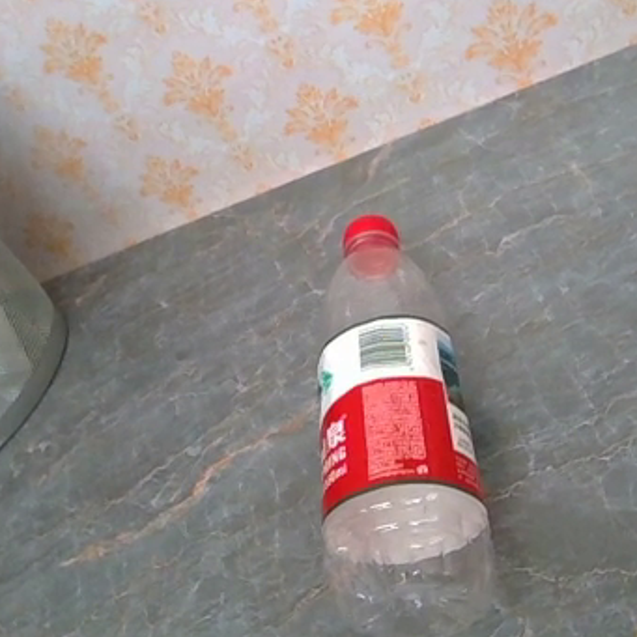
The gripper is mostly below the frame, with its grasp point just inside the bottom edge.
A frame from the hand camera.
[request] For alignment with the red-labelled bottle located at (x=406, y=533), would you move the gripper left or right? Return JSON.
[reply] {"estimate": "right"}
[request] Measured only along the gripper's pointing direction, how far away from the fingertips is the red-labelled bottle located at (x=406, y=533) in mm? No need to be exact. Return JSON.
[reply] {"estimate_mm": 145}
